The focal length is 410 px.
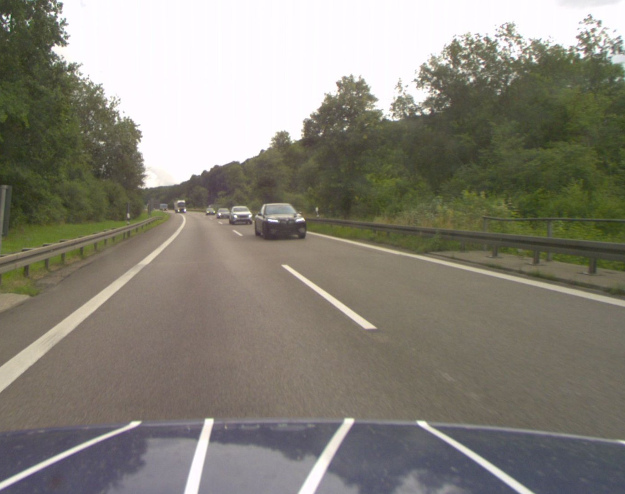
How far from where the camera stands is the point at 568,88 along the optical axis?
1397 inches

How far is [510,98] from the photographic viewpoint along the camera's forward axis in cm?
3351

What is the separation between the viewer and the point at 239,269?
11.4m

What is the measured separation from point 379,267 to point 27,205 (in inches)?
853

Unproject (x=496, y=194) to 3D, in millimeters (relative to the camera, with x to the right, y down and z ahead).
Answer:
(9132, -2880, 24716)

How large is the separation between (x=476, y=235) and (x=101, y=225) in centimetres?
2696

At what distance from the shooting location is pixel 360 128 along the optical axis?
1288 inches

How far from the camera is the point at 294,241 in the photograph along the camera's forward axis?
20046mm

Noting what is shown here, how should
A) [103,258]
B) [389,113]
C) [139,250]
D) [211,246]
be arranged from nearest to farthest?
[103,258] → [139,250] → [211,246] → [389,113]

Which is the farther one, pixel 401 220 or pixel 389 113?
pixel 389 113

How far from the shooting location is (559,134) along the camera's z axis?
1325 inches

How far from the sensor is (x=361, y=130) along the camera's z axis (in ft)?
107

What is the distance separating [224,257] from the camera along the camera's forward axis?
1458 cm

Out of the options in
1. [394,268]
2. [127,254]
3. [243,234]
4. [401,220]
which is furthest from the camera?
[243,234]

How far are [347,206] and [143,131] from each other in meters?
51.9

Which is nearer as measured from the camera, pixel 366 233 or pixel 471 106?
pixel 366 233

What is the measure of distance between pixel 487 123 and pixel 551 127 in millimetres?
4701

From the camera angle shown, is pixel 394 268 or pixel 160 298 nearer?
pixel 160 298

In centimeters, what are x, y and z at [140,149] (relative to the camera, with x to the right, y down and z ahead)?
(-2880, -1611, 6348)

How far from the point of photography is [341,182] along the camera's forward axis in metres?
35.8

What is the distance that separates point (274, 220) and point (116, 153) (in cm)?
4614

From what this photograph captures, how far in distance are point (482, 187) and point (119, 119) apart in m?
53.9

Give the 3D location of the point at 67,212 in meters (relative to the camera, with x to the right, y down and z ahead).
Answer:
(-18.42, -2.42, 27.66)
